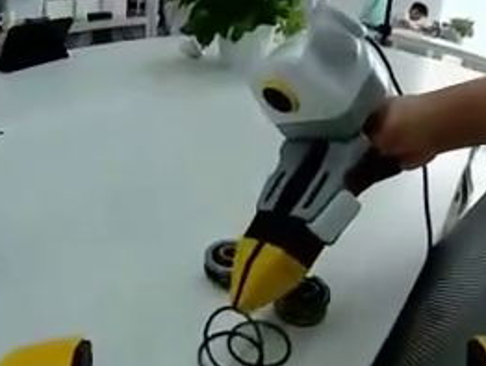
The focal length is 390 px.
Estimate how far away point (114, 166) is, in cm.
45.0
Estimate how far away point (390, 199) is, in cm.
47.1
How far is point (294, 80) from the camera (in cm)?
23.3
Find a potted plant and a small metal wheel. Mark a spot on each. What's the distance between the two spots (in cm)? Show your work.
Potted plant: pixel (240, 2), depth ≈ 88.8 cm
Small metal wheel: pixel (303, 309), depth ≈ 27.1 cm
Offset across the image ≈ 51.6 cm
Depth offset = 88.8 - 27.1 = 61.7 cm
Total distance = √(offset across the image² + depth offset²) = √(51.6² + 61.7²) = 80.4 cm
